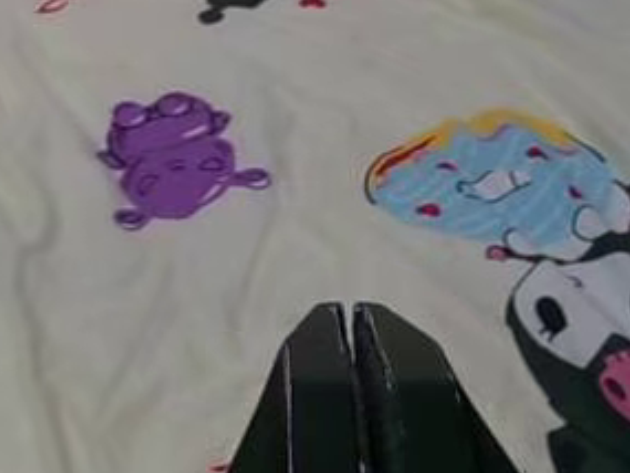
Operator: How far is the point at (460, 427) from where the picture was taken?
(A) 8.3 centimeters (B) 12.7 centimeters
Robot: A
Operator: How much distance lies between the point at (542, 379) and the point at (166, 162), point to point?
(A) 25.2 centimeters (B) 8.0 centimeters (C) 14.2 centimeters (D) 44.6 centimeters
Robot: A
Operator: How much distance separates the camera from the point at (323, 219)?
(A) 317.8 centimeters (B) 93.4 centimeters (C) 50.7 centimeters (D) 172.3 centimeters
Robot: C
